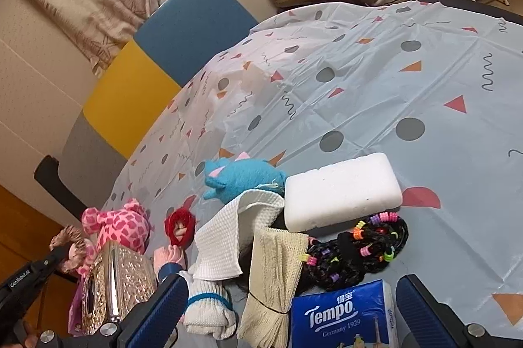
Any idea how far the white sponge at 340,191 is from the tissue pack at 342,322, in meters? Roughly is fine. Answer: 0.11 m.
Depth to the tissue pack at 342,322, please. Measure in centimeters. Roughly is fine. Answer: 15 cm.
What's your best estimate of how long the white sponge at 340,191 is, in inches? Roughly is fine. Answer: 4 in.
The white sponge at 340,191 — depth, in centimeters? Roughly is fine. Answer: 21 cm.
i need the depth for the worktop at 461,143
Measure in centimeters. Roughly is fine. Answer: 19 cm.
